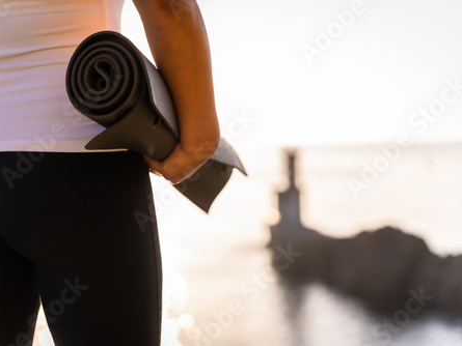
> Give the depth of the rolled yoga mat located at column 138, row 110 relative to the camera. A rough figure will do.
1.4 m
